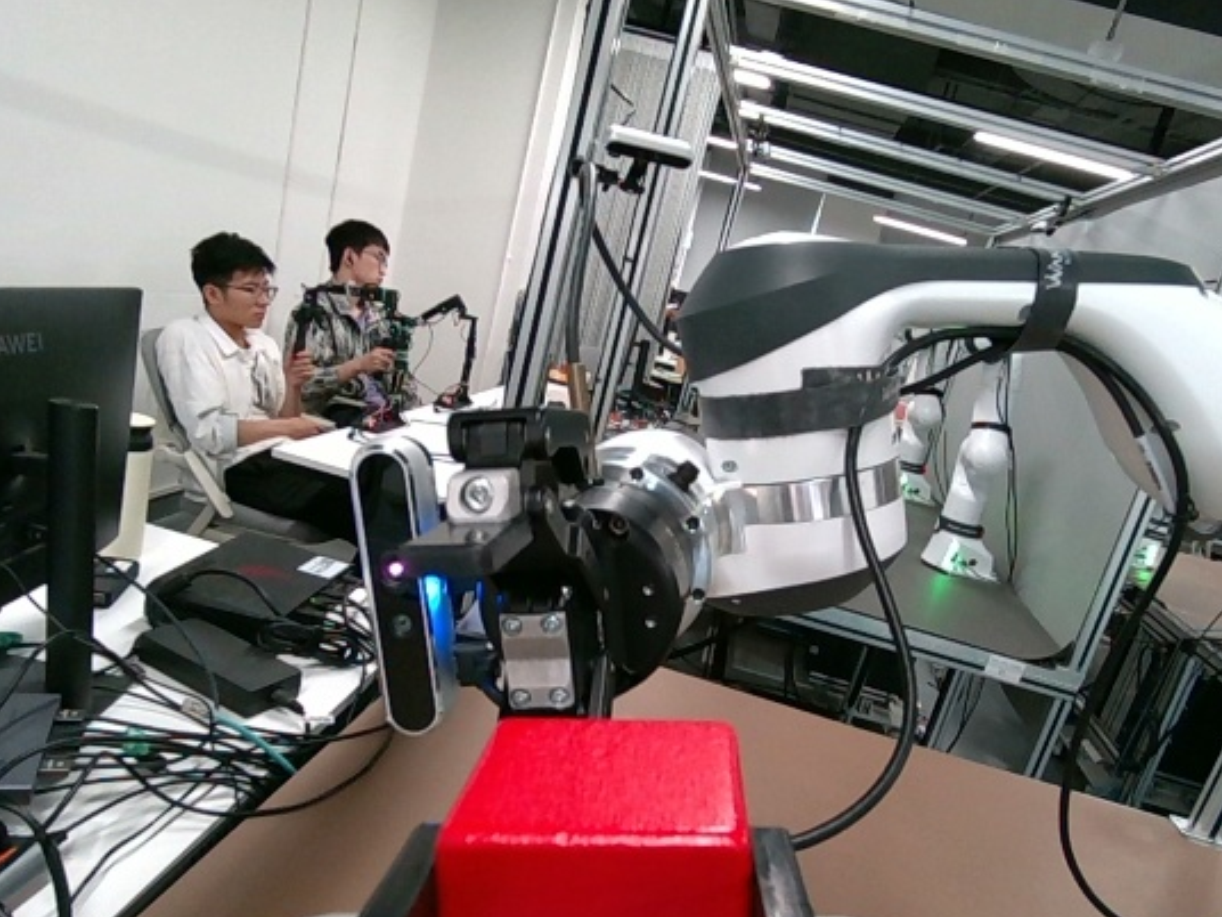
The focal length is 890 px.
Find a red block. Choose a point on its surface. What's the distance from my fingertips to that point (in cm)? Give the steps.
Where the fingertips would meet: at (599, 872), depth ≈ 16.4 cm
Red block: at (593, 858), depth ≈ 13.4 cm
Forward = object depth - fingertip depth = 13.4 - 16.4 = -3.0 cm
Right of the fingertips ≈ 0.1 cm
Down from the fingertips ≈ -1.3 cm
Distance = sqrt(forward^2 + right^2 + down^2) = sqrt((-3.0)^2 + 0.1^2 + (-1.3)^2) = 3.3 cm
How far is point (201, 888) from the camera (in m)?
0.75
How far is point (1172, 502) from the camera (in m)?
0.42
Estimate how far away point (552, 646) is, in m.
0.36
